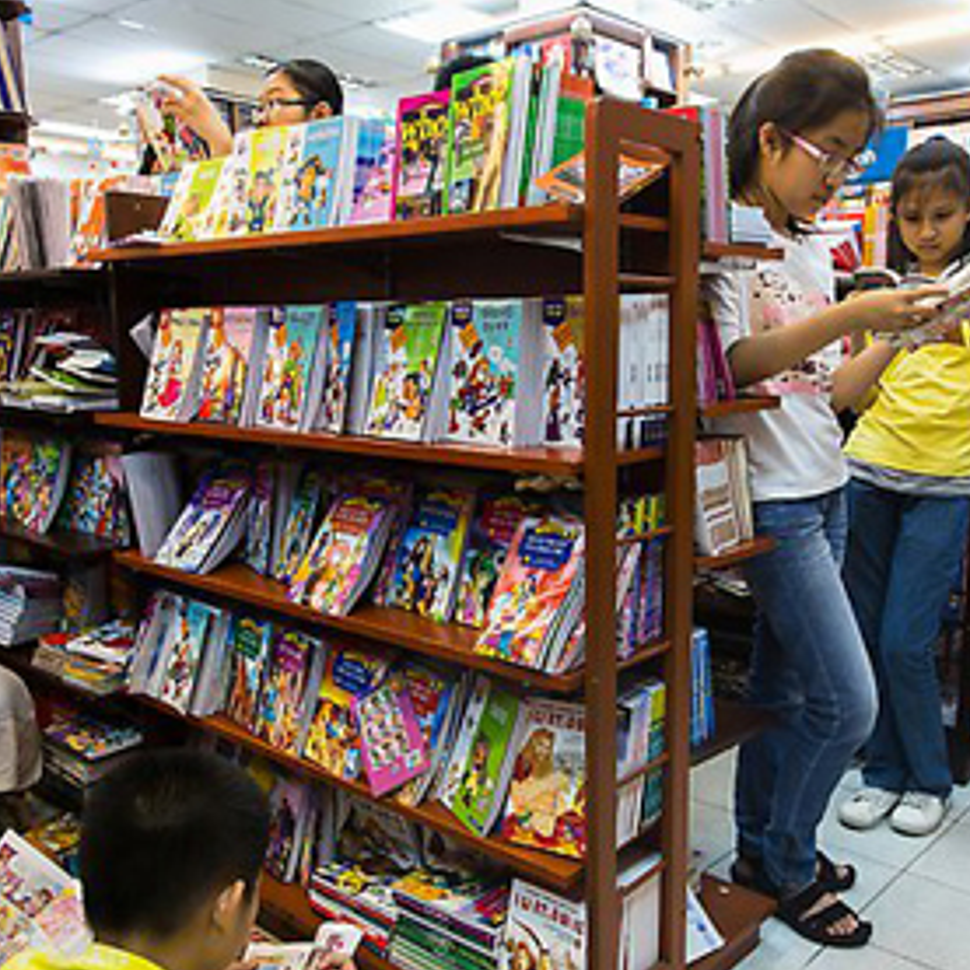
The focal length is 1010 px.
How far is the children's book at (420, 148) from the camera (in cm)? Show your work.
Edge pixels: (423, 93), (416, 218)
Real size ~ 23.3 cm
Size in pixels = sqrt((423 - 416)**2 + (218 - 93)**2) = 125 px
Depth = focal length * real size / size in pixels = 1010 * 23.3 / 125 = 188.3 cm
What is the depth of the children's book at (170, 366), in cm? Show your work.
Edge pixels: (182, 310), (164, 421)
Real size ~ 28.1 cm
Size in pixels = sqrt((182 - 164)**2 + (421 - 310)**2) = 112 px
Depth = focal length * real size / size in pixels = 1010 * 28.1 / 112 = 253.4 cm
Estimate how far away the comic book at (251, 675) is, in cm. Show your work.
Edge pixels: (254, 617), (240, 726)
Real size ~ 26.6 cm
Size in pixels = sqrt((254 - 240)**2 + (726 - 617)**2) = 110 px
Depth = focal length * real size / size in pixels = 1010 * 26.6 / 110 = 244.2 cm
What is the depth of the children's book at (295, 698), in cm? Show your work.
Edge pixels: (304, 632), (279, 749)
Real size ~ 27.7 cm
Size in pixels = sqrt((304 - 279)**2 + (749 - 632)**2) = 120 px
Depth = focal length * real size / size in pixels = 1010 * 27.7 / 120 = 233.1 cm
